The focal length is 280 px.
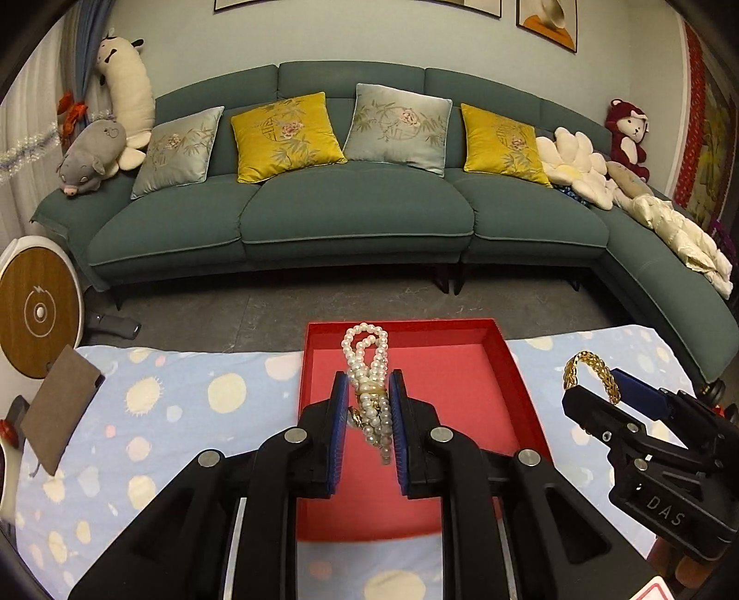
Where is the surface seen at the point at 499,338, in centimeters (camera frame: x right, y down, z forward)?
(15.9, 3.5, 32.9)

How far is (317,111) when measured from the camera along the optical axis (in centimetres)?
95.7

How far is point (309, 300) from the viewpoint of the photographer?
1016 mm

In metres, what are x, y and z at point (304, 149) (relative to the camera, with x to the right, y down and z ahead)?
(-0.250, -0.599, 0.928)

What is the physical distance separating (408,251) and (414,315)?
0.239m

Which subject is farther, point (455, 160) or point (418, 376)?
point (455, 160)

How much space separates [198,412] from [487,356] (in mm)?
375

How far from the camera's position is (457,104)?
107.8cm

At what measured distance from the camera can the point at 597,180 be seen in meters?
1.075

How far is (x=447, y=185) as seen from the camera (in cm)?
89.8

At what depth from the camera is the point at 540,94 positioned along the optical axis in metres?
1.094

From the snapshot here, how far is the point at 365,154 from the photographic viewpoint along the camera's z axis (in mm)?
1019

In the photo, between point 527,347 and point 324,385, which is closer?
point 324,385

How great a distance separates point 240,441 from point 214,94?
1485 mm

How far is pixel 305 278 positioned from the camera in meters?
1.110

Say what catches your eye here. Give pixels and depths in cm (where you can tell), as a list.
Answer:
- looped white pearl necklace (366,364)
- bangle (590,374)
- teal sofa (350,216): 76.4 cm
- light blue dotted cloth (184,406): 28.3 cm
- red tray (513,369): 29.7 cm
- brown pouch (60,415)

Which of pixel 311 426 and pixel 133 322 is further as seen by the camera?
pixel 133 322

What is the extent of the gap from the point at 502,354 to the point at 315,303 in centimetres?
77.3
